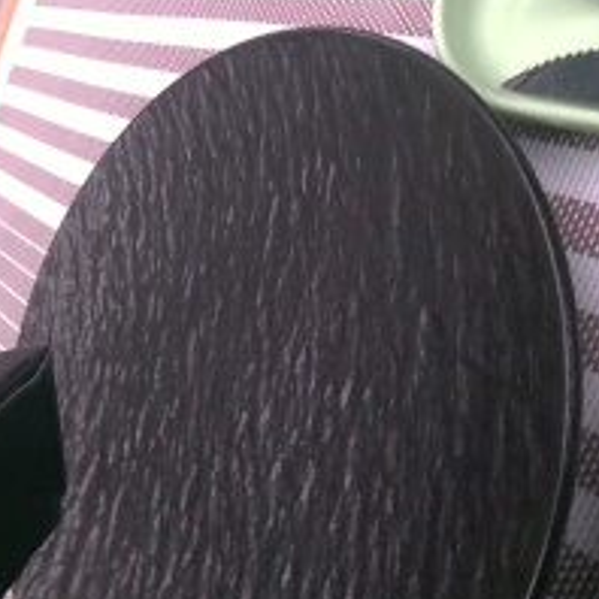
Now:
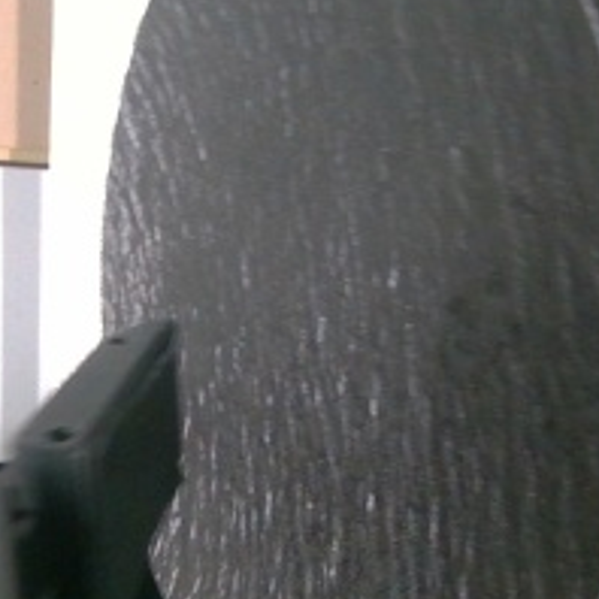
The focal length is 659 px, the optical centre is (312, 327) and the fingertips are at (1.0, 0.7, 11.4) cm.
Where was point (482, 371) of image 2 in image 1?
[416, 478]
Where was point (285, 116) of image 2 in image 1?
[267, 234]
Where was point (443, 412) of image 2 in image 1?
[373, 506]
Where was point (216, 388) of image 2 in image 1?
[131, 449]
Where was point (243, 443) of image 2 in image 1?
[153, 504]
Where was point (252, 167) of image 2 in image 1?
[221, 265]
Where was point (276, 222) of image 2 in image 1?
[236, 317]
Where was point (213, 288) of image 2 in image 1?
[150, 357]
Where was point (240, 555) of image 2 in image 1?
out of view
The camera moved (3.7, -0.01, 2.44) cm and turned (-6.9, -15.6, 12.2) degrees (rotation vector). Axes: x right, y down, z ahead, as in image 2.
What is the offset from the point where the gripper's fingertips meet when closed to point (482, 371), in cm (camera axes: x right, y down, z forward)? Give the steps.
Match in image 1: (416, 478)
Lens distortion: small
Corrected for the turn = (416, 478) rotated by (6.9, 15.6, -12.2) degrees = (632, 359)
Shift in x = 632 − 482 = 150 px
Pixels from centre = 632 − 312 = 320 px
Depth = (focal length × move right − pixels from centre × move ahead) / shift = (659 × 3.7 − 320 × 2.44) / 150 = (2438.3 − 780.8) / 150 = 1657.5 / 150 = 11.1 cm
Right of the camera = (x − centre x) × depth / focal length = (482 − 312) × 11.1 / 659 = 2.9 cm
Down from the camera = (y − centre y) × depth / focal length = (371 − 327) × 11.1 / 659 = 0.7 cm
Offset = (right, down, depth) − fingertips = (2.9, 0.7, 11.1) − (1.0, 0.7, 11.4) = (1.9, 0.0, -0.3) cm
If I closed now, would that point be between the fingertips? yes
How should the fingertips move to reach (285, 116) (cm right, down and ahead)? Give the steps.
Match in image 1: (267, 234)
Lens distortion: small
Corrected for the turn = (267, 234) rotated by (6.9, 15.6, -12.2) degrees = (420, 142)
Shift in x = 420 − 285 = 135 px
Pixels from centre = 420 − 312 = 108 px
Depth = (focal length × move right − pixels from centre × move ahead) / shift = (659 × 3.7 − 108 × 2.44) / 135 = (2438.3 − 263.52) / 135 = 2174.78 / 135 = 16.1 cm
Right of the camera = (x − centre x) × depth / focal length = (285 − 312) × 16.1 / 659 = -0.7 cm
Down from the camera = (y − centre y) × depth / focal length = (116 − 327) × 16.1 / 659 = -5.2 cm
Offset = (right, down, depth) − fingertips = (-0.7, -5.2, 16.1) − (1.0, 0.7, 11.4) = (-1.7, -5.9, 4.7) cm
If I closed now, would that point be between the fingertips? no
